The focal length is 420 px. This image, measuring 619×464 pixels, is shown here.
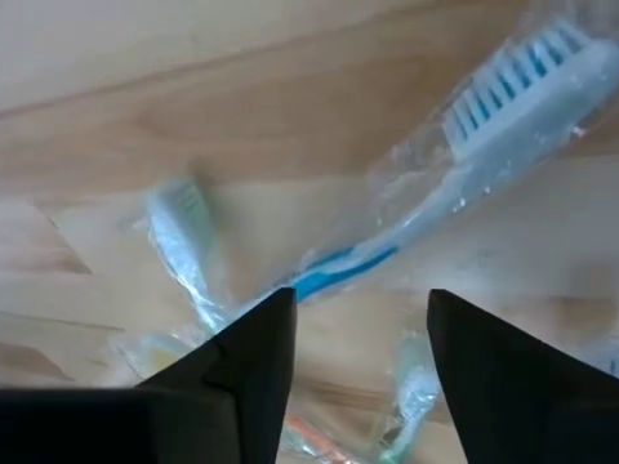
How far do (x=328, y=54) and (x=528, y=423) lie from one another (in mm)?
79

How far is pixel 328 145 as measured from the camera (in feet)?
0.349

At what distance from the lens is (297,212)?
0.414ft

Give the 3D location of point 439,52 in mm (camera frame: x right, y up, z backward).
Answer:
(26, 36, -82)

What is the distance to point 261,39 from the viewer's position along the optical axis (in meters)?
0.094

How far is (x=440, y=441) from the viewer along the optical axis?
0.608 feet

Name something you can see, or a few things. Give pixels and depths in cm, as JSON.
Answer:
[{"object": "white-and-blue toothbrush", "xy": [476, 168], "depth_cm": 8.3}]

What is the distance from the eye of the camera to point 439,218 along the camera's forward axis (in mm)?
99

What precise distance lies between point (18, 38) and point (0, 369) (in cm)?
40.6

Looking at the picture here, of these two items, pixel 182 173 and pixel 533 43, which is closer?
pixel 533 43

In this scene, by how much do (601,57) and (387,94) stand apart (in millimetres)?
40

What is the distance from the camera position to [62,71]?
0.123 meters

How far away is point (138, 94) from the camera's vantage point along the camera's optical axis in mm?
119

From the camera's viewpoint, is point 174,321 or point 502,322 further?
point 174,321

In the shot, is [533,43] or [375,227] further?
[375,227]

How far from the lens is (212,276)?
15.2cm

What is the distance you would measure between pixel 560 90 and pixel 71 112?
13.5cm

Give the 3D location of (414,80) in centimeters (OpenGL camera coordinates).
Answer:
(2.2, 3.2, -8.8)
